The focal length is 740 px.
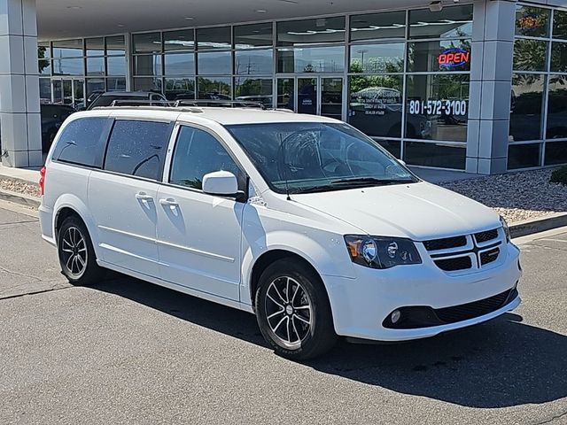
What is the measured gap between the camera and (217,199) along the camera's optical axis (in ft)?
19.3

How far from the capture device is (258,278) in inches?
223

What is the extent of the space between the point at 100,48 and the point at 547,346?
26.1 m

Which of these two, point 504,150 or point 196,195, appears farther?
point 504,150

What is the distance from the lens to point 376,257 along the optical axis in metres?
4.98

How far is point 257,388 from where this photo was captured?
16.0ft

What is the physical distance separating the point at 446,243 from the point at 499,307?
0.77 metres

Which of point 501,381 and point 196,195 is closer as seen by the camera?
point 501,381

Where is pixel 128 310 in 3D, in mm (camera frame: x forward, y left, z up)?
(6691, 1407, -886)

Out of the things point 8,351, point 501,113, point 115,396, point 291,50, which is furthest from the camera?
point 291,50

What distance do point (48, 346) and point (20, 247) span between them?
409 centimetres

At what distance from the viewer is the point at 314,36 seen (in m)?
20.8

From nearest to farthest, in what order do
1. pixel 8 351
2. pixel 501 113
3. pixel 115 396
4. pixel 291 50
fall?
pixel 115 396
pixel 8 351
pixel 501 113
pixel 291 50

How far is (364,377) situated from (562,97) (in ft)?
50.1

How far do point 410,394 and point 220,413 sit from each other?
1.26 metres

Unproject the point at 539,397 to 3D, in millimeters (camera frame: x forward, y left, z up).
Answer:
(4770, -1654, -1191)

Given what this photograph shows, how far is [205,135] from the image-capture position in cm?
623

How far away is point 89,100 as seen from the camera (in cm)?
2469

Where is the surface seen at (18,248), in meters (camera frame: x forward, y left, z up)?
(9.40, 3.37, -0.46)

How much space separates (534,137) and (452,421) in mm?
14635

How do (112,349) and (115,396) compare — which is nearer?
(115,396)

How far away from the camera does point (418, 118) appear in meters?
18.3

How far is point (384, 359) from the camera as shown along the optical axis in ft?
17.9
